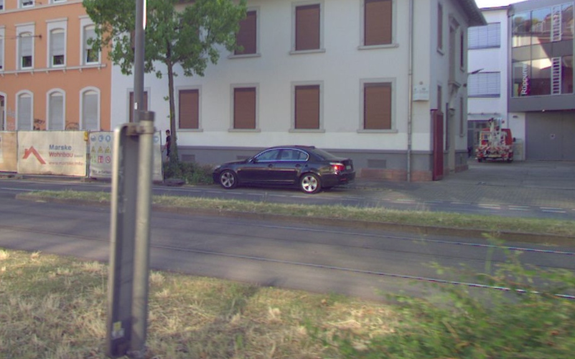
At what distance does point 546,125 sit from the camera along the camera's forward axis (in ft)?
167

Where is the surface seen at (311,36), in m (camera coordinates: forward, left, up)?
(25.83, -0.95, 5.71)

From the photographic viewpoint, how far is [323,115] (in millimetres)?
25784

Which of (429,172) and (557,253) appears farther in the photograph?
(429,172)

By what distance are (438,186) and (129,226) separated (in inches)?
599

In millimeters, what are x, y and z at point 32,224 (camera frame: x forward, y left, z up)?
(11197, 4799, -867)

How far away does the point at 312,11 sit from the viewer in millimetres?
25761

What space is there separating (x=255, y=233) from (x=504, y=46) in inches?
1782

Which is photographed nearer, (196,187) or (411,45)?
(196,187)

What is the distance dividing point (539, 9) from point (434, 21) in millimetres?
28137

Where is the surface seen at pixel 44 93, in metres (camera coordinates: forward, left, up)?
(31.10, 12.82, 4.40)

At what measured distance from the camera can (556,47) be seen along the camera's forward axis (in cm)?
4872

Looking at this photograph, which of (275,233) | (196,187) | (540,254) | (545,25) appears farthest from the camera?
(545,25)

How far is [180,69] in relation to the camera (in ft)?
91.9

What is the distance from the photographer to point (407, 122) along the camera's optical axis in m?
24.7

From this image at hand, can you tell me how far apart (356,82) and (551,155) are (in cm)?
3063

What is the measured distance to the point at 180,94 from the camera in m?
28.1

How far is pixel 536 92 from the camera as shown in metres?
52.8

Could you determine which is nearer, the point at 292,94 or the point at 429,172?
the point at 429,172

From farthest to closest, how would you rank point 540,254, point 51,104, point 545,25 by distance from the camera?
point 545,25 > point 51,104 > point 540,254

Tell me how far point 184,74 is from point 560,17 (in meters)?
31.8

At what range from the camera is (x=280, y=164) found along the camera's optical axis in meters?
20.4

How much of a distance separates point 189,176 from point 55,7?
14.7m
